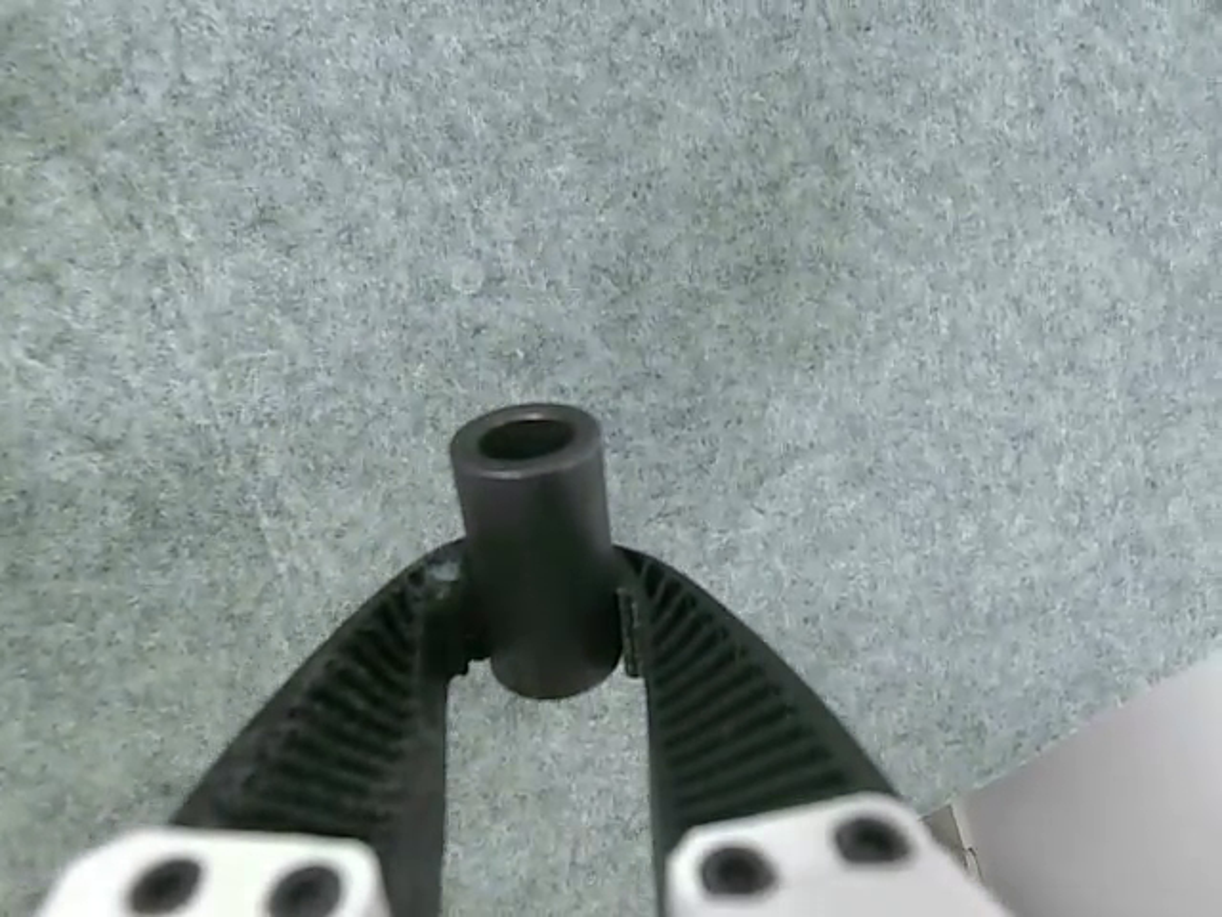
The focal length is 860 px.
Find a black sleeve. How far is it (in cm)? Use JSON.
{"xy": [531, 535], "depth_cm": 11.4}
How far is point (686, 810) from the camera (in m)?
0.086
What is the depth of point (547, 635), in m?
0.123
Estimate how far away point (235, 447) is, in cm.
23.8
